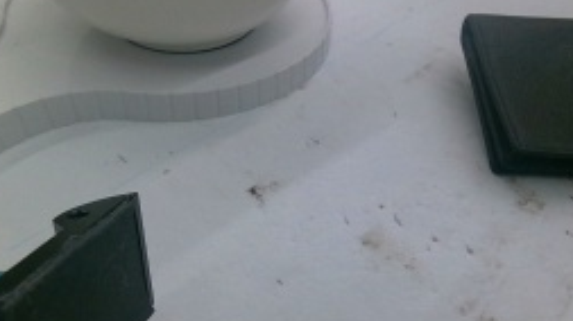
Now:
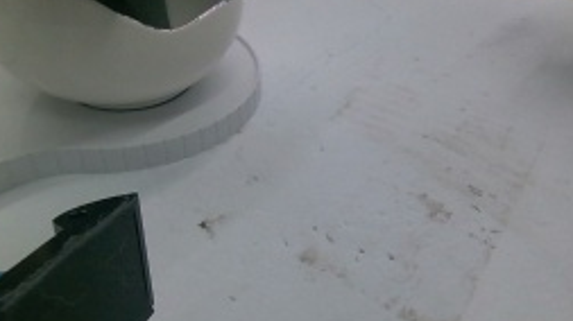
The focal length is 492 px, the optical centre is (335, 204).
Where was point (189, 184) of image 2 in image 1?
[241, 142]
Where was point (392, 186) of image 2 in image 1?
[475, 165]
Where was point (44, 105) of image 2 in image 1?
[91, 40]
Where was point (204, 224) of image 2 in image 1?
[255, 191]
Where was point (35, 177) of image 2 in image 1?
[74, 120]
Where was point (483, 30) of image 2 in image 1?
out of view
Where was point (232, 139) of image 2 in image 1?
[293, 94]
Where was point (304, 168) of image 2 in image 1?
[373, 135]
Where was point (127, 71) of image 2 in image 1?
[181, 4]
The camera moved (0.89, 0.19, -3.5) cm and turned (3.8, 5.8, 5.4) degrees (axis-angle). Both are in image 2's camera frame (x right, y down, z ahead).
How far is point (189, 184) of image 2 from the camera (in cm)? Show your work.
Match in image 1: (241, 142)
Lens distortion: small
With the camera's turn undone = (241, 142) rotated by (-3.8, -5.8, -5.4) degrees = (185, 185)
Disparity in x = 185 - 189 = -4 px, too small to triangulate
Depth by eye: about 24.8 cm
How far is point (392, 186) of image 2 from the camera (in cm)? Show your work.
Match in image 1: (475, 165)
Lens distortion: small
With the camera's turn undone = (475, 165) rotated by (-3.8, -5.8, -5.4) degrees = (420, 188)
Disparity in x = 420 - 392 = 28 px
Pixels from centre = 420 - 335 = 85 px
Depth = (focal length * move right - pixels from centre * move ahead) / disparity = (492 * 0.89 - 85 * (-3.5)) / 28 = (437.88 - (-297.5)) / 28 = 735.38 / 28 = 26.3 cm
